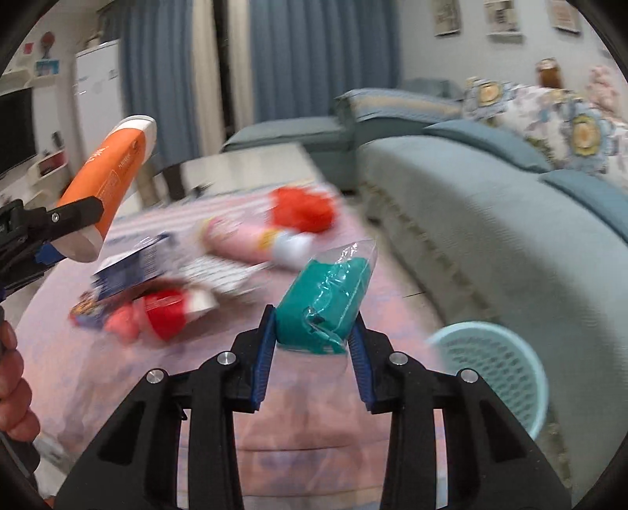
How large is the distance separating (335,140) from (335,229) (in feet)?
3.42

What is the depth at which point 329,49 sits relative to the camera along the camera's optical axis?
165.1cm

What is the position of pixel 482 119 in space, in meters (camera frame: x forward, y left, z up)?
(0.815, -0.817, 0.657)

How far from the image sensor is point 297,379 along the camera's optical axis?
0.581 ft

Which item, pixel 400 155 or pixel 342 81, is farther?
pixel 342 81

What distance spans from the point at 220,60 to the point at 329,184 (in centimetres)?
177.2

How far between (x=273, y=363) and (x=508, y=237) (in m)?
0.46

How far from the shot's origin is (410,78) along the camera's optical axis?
1732 millimetres

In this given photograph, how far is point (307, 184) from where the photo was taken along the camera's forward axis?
534 mm

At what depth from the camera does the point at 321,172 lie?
132.9 cm

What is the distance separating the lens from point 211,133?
194.4 centimetres

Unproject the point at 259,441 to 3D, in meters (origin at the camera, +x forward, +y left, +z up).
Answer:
(0.133, 0.039, -0.134)

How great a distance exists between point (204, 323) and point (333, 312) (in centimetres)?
18.4

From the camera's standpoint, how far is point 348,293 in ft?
0.36

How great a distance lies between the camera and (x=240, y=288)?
20.4 centimetres

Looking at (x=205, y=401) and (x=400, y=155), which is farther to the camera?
(x=400, y=155)

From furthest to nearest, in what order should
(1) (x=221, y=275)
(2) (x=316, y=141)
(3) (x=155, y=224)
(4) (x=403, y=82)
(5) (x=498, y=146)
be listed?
(4) (x=403, y=82) → (2) (x=316, y=141) → (5) (x=498, y=146) → (3) (x=155, y=224) → (1) (x=221, y=275)

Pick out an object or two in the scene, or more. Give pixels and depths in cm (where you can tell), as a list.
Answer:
- carton [134, 267]: 20.2 cm
- pink bottle [251, 243]: 28.0 cm
- sofa [491, 243]: 41.0 cm
- pale blue mesh basket [522, 377]
- red crumpled bag [304, 210]: 32.9 cm
- orange cup [110, 184]
